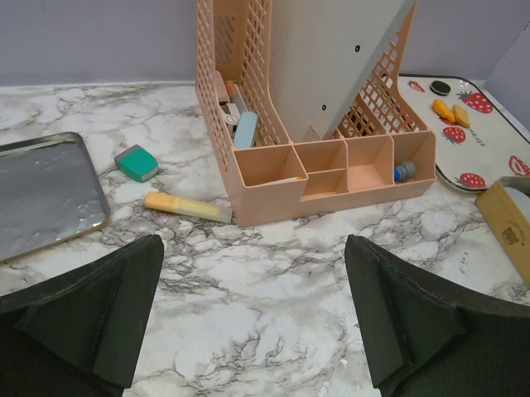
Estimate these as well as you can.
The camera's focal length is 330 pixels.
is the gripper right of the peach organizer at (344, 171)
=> No.
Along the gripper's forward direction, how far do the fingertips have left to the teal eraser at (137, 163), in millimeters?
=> Approximately 260 millimetres.
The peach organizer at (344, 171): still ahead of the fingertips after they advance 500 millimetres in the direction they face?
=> No.
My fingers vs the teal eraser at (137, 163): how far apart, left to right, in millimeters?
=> Left by 181 millimetres.
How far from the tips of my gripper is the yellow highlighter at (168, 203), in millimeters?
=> Approximately 313 millimetres.
